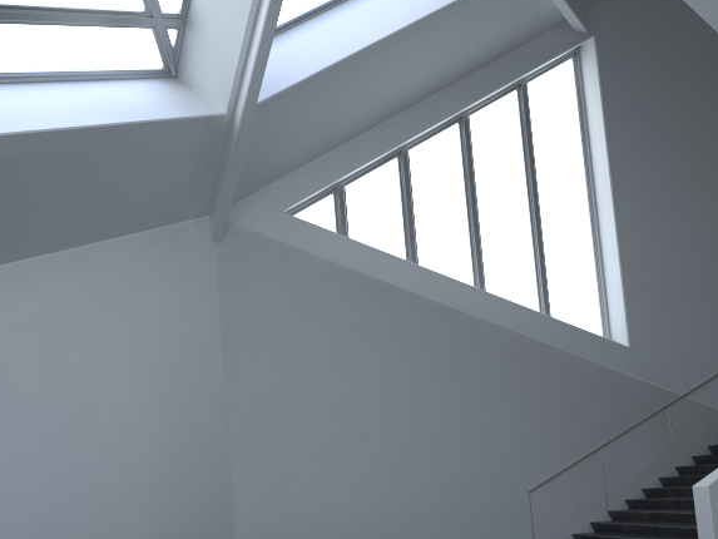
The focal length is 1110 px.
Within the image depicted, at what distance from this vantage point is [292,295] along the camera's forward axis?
18135 millimetres

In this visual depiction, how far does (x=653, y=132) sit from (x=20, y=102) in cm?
1293

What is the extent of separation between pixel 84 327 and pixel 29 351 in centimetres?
117

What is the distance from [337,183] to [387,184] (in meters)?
1.01

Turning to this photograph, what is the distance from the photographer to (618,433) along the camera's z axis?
1999cm

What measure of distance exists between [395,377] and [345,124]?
4.28 meters

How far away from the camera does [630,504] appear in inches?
770

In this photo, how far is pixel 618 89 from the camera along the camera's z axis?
21.6 m

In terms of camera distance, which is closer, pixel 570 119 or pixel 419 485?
pixel 419 485

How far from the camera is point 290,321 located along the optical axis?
59.1 ft

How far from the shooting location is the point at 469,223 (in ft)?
66.8

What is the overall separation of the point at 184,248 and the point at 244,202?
5.43ft

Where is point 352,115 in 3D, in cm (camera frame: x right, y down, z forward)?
(-12, -252, 1867)

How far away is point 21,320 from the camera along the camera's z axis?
13292 mm

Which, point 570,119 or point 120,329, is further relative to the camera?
point 570,119

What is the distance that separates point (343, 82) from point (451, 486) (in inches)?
269

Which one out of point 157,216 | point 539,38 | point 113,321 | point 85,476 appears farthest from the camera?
point 539,38

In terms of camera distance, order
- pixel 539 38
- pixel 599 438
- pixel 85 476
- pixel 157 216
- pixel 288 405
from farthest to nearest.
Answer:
pixel 539 38, pixel 599 438, pixel 288 405, pixel 157 216, pixel 85 476

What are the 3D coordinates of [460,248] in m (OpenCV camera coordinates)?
(1.80, -0.36, 20.25)

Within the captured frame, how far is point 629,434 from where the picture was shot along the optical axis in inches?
790

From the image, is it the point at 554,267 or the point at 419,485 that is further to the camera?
the point at 554,267

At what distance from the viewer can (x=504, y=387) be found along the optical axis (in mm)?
19297

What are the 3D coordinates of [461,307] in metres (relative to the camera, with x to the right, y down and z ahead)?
(1.74, 0.67, 19.30)
